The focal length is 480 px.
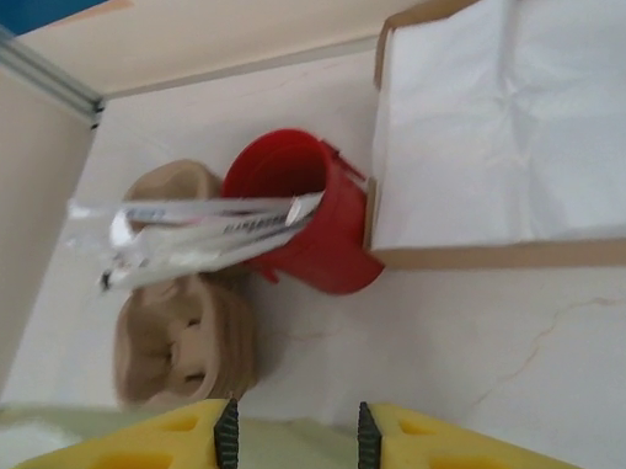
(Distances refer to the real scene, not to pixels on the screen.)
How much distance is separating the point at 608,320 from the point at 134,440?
31.9cm

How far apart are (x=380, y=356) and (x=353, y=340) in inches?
1.05

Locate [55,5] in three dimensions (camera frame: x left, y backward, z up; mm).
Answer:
(311, -575, 277)

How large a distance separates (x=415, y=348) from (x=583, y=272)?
0.125 meters

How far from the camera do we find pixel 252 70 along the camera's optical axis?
0.579 meters

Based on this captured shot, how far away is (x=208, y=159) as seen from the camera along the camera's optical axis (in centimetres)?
56.0

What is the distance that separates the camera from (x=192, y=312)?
0.399 m

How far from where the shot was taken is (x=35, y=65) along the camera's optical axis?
2.288ft

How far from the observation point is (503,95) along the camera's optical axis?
34.1 centimetres

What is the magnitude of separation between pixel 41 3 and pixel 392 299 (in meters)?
0.550

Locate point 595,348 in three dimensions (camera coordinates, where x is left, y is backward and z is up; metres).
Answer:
(-0.177, -0.305, -0.072)

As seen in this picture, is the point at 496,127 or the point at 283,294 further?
the point at 283,294

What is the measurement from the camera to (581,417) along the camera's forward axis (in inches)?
11.67

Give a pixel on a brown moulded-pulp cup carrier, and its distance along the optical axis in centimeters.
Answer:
[190,325], 41.4 centimeters

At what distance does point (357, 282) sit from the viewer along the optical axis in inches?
15.30

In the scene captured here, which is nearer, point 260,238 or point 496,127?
point 260,238

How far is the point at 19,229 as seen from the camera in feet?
2.318
